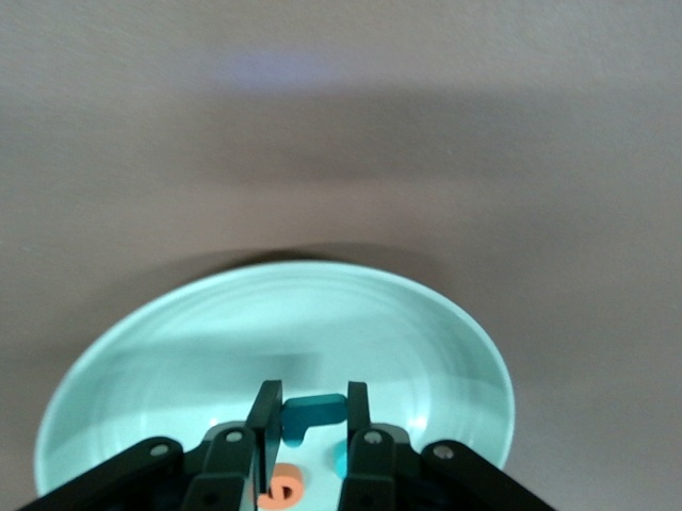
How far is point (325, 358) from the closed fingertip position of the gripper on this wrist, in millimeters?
24

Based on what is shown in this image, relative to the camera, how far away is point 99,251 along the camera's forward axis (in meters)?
0.15

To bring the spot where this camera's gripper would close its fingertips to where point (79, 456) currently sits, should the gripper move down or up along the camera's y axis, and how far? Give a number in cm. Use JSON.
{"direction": "down", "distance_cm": 2.1}

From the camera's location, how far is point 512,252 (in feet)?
0.60

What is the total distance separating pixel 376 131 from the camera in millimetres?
153

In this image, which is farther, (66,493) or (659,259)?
(659,259)

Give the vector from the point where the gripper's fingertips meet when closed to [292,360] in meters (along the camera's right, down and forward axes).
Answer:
(-0.012, -0.015, 0.016)

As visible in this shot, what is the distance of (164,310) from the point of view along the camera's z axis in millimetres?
143

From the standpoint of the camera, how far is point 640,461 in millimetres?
258

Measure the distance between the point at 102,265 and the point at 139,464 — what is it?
8.1 cm

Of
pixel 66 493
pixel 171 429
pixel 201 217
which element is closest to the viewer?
pixel 66 493

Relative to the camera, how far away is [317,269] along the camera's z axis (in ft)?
0.48

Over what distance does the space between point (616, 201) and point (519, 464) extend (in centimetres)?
15.9

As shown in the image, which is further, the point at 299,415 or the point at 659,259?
the point at 659,259

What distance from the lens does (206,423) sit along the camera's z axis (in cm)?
18.5

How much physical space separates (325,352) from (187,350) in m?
0.06

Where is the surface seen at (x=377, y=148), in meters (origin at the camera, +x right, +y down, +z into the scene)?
(0.013, -0.041, 0.155)

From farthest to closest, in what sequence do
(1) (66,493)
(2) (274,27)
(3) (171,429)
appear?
(3) (171,429), (2) (274,27), (1) (66,493)

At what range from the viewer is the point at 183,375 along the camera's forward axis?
172 millimetres

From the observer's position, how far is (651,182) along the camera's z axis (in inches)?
7.08

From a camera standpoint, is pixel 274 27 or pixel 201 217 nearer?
pixel 274 27

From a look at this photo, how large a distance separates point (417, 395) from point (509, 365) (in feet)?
0.17

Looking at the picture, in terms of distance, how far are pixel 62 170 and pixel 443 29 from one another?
0.14 meters

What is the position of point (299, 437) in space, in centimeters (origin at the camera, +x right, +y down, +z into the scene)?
(-1.7, 6.9, 15.7)

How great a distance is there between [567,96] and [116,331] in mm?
186

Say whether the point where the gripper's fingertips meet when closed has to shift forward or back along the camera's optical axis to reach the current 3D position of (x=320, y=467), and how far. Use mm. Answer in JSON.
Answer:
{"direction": "forward", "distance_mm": 45}

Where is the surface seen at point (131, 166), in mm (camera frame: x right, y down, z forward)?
(-74, -32, 144)
